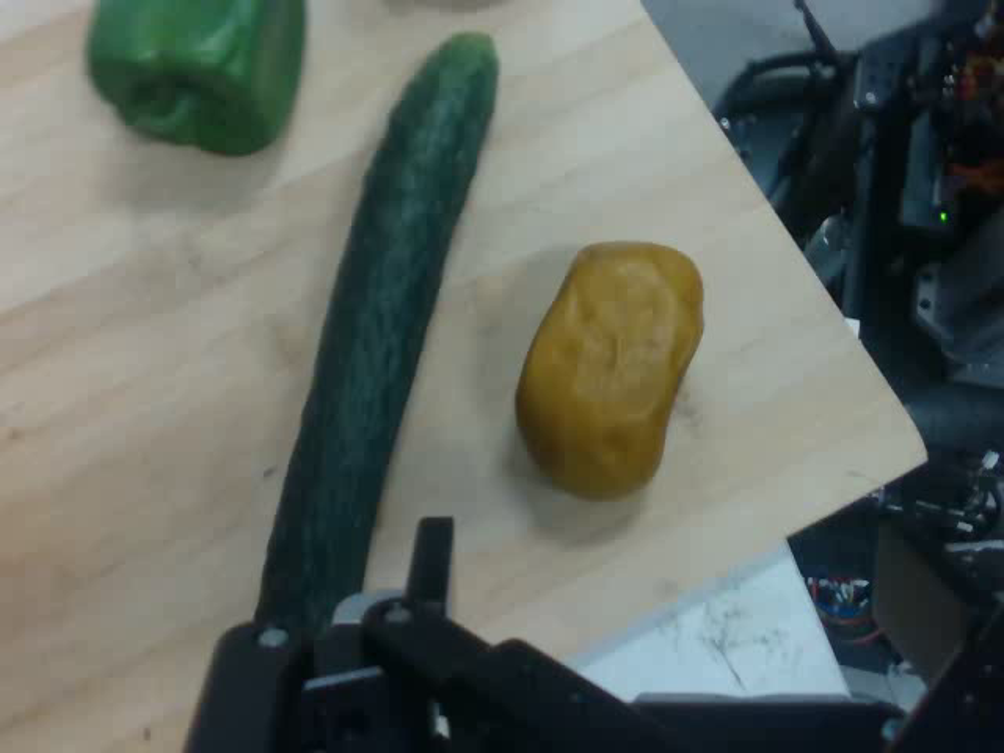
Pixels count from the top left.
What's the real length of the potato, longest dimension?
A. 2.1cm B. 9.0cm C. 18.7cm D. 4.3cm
B
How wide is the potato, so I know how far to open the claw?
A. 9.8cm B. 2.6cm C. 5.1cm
C
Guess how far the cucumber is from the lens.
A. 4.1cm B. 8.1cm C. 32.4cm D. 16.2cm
C
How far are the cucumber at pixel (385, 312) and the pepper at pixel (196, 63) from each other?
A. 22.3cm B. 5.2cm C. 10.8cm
C
